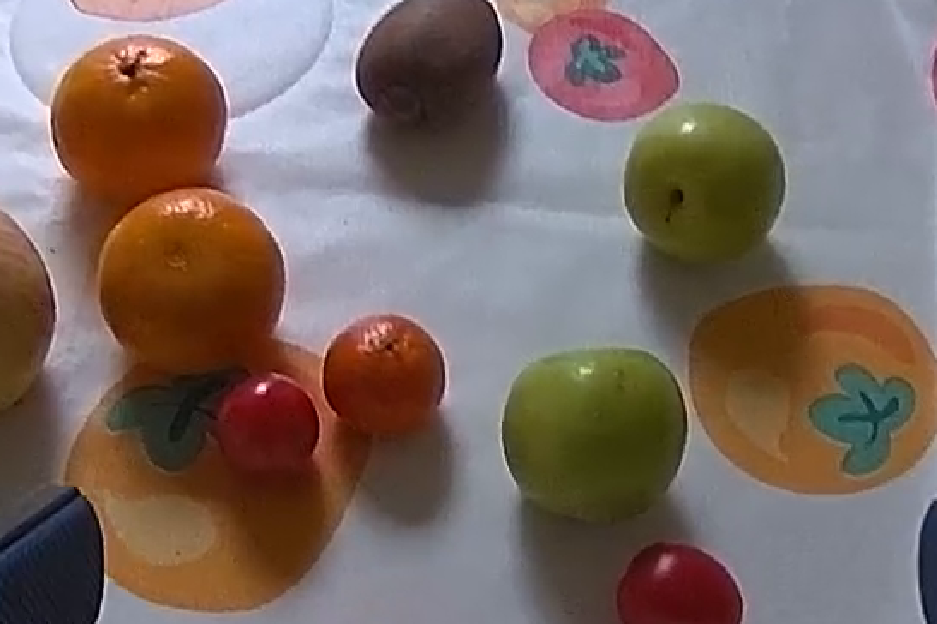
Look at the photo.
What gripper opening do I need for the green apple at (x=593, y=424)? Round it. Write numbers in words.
Two inches.
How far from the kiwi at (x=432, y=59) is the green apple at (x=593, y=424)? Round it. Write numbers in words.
Six inches.
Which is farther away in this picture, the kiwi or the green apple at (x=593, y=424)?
The kiwi.
